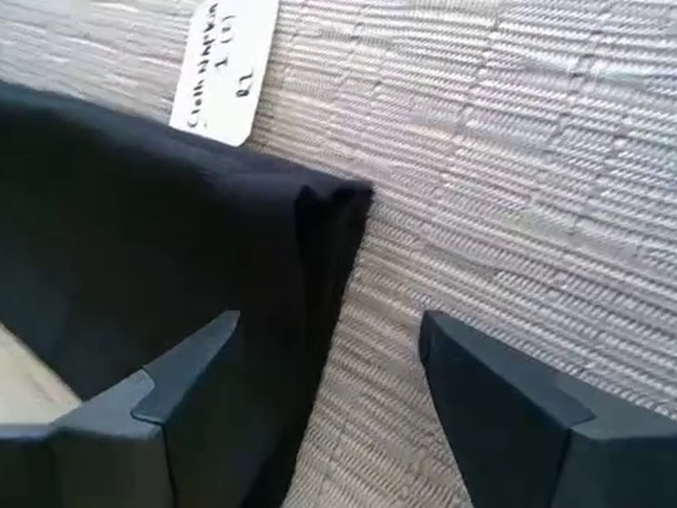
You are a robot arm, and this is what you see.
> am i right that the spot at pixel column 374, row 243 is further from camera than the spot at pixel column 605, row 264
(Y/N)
Y.
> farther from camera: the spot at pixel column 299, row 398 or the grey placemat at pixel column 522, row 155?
The spot at pixel column 299, row 398.
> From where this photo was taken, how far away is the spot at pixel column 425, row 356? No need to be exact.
11 cm.
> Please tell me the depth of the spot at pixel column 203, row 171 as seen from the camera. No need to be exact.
14 cm.
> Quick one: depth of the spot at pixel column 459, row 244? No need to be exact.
11 cm.
